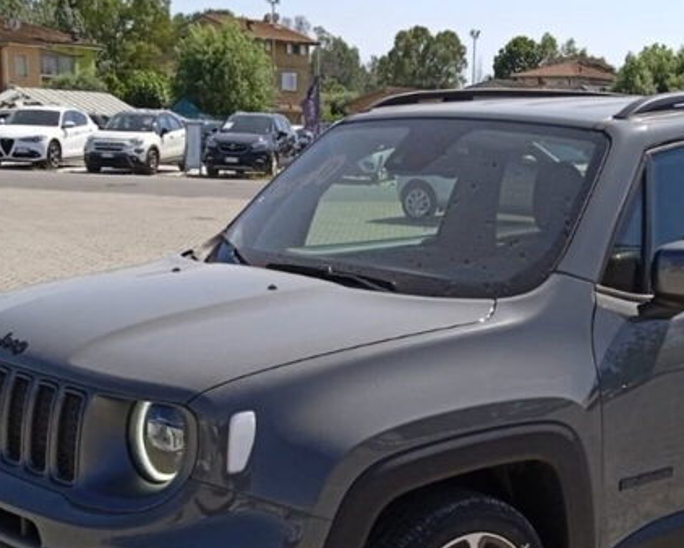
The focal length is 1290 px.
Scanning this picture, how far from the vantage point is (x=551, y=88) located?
5327 millimetres

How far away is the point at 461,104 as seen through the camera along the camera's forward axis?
4891 mm

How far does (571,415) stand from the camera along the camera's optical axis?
3669mm

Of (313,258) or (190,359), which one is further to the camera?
(313,258)

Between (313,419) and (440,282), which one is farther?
(440,282)

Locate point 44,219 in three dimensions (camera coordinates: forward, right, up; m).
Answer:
(21.51, -4.82, 0.86)

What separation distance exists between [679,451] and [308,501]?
4.74ft

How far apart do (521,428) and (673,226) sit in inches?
40.4

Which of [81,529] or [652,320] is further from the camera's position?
[652,320]

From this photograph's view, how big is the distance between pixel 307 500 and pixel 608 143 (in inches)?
64.7

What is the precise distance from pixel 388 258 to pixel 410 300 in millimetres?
429

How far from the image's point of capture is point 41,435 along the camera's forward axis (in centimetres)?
350

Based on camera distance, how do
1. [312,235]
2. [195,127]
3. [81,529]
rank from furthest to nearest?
[195,127]
[312,235]
[81,529]

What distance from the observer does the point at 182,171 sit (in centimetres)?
4108

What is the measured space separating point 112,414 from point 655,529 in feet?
5.81

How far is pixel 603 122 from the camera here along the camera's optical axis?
419cm

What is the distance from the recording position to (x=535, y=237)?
157 inches

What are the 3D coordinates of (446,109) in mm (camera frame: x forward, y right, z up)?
(4775, 386, 600)

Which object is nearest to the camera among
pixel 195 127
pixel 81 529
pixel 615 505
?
pixel 81 529

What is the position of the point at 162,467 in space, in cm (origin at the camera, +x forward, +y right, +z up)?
(328, -45, -49)

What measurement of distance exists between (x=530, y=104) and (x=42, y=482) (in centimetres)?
226

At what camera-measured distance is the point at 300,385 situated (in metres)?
3.25

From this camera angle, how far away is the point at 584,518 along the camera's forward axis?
12.3 ft
